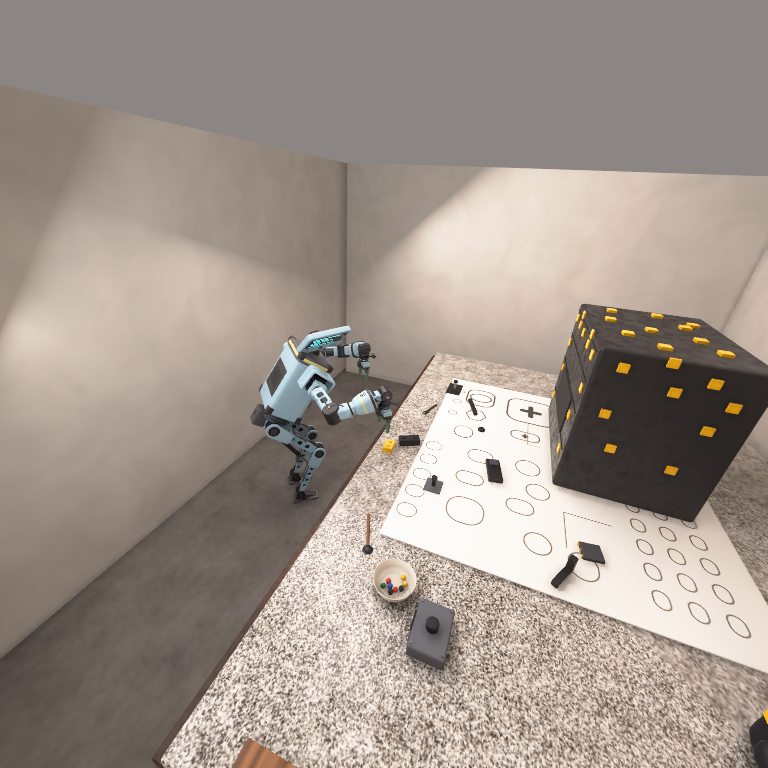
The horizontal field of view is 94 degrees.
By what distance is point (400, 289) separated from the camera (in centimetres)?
406.3

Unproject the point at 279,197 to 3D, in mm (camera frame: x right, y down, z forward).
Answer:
(-855, -1526, 2917)

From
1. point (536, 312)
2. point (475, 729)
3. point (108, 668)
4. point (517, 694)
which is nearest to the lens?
point (475, 729)

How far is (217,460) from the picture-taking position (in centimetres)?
289.5

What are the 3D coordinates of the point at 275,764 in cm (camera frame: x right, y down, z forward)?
(-28.3, 99.3, 93.0)

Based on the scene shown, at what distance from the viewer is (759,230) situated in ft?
9.214

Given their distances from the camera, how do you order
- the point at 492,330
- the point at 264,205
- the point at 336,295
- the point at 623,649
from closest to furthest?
the point at 623,649 → the point at 264,205 → the point at 492,330 → the point at 336,295

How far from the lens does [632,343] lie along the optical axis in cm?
165.3

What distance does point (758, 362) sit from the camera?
152.4cm

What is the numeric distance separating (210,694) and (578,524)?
5.341 ft

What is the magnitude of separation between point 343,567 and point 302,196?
3040 millimetres

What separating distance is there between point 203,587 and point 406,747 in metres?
1.596

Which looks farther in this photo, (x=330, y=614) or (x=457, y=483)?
(x=457, y=483)

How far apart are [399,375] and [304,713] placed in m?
3.676

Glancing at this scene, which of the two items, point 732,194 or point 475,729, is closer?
point 475,729

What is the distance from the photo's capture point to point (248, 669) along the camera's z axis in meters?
1.144

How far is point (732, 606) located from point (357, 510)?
1.565m

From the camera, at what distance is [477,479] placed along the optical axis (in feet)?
6.469

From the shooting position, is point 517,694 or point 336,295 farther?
point 336,295

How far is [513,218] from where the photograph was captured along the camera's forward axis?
3.374 metres

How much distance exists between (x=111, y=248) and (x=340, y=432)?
90.92 inches

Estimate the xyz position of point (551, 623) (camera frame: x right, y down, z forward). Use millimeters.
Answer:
(622, 889, 1323)

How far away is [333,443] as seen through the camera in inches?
133.82
